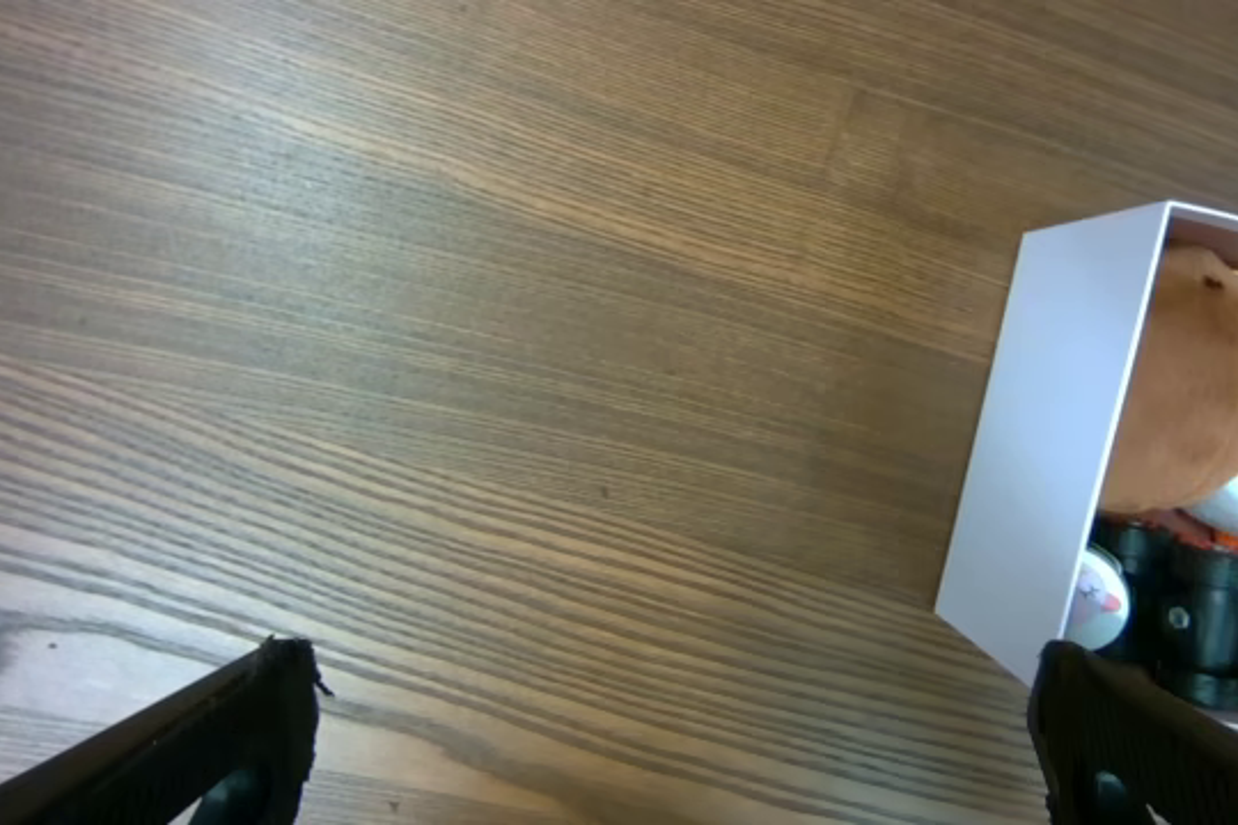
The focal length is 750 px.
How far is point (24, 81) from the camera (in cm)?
29.8
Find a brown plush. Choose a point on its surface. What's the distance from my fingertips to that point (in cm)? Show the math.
Where the fingertips would meet: at (672, 677), depth ≈ 9.5 cm
Brown plush: at (1200, 409), depth ≈ 28.0 cm
Ahead = object depth − fingertip depth = 28.0 − 9.5 = 18.5 cm
Right of the fingertips ≈ 19.9 cm
Down from the fingertips ≈ -3.6 cm
Distance = √(ahead² + right² + down²) = √(18.5² + 19.9² + (-3.6)²) = 27.4 cm
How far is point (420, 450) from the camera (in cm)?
33.2
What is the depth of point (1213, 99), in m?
0.360
